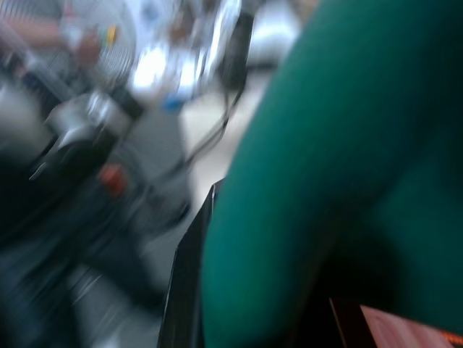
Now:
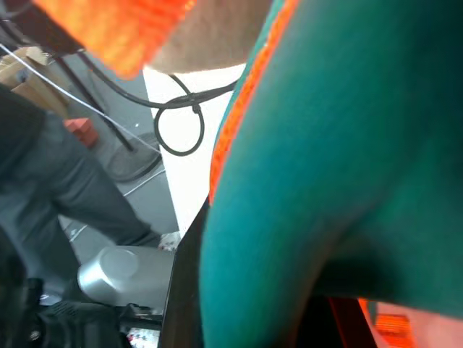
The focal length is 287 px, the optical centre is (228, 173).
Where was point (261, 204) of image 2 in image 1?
moved
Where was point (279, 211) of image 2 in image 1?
moved
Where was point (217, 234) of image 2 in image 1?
moved
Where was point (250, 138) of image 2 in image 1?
moved
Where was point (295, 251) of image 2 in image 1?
moved
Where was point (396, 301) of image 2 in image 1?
on the gripper
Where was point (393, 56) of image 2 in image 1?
out of view
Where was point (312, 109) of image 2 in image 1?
moved
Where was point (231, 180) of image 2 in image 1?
moved
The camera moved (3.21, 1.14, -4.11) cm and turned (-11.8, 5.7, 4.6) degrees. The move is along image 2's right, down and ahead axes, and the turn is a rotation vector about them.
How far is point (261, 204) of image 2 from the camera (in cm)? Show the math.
In image 1: it moved, so can't triangulate
Depth ≈ 5.0 cm
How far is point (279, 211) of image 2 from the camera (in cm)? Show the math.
In image 1: it moved, so can't triangulate
Depth ≈ 4.9 cm
